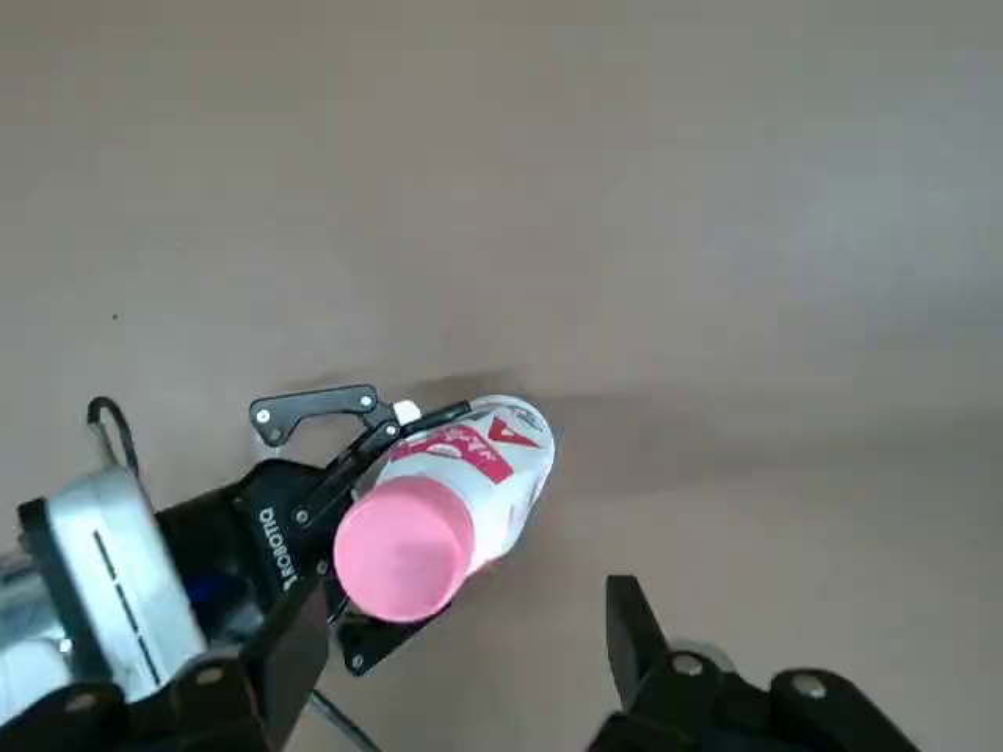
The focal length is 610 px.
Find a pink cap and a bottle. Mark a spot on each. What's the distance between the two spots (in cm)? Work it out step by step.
Pink cap: at (405, 539), depth ≈ 16.6 cm
Bottle: at (447, 508), depth ≈ 17.0 cm
Difference in the image plane ≈ 1.4 cm
Depth difference = 17.0 - 16.6 = 0.4 cm
Total distance = √(difference in the image plane² + depth difference²) = √(1.4² + 0.4²) = 1.5 cm
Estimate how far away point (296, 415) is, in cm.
27.2
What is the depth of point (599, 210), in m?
0.351
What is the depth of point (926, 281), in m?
0.329
